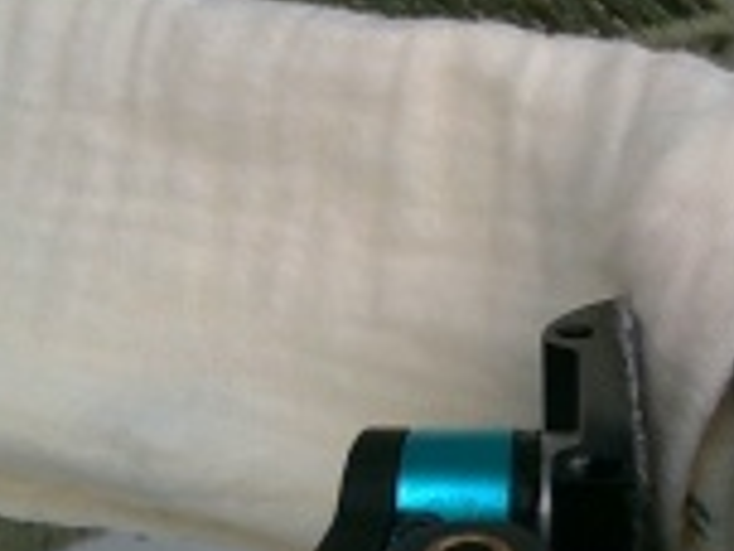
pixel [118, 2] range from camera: 5.8 in
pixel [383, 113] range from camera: 5.2 in
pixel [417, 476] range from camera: 3.1 in
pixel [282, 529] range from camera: 5.2 in
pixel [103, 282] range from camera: 5.4 in
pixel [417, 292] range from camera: 5.2 in
